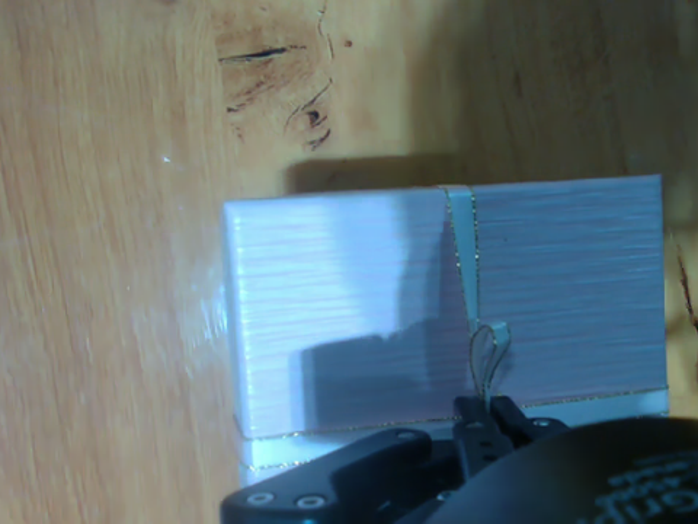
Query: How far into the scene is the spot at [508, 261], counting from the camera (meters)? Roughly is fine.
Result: 0.18 meters
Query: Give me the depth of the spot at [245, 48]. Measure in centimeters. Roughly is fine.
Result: 34 centimeters
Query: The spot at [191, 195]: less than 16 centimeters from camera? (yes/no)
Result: No
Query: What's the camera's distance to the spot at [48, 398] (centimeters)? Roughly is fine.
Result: 35 centimeters
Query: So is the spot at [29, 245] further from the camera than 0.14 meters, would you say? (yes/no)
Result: Yes
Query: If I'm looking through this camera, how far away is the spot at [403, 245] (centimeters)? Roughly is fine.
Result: 18 centimeters
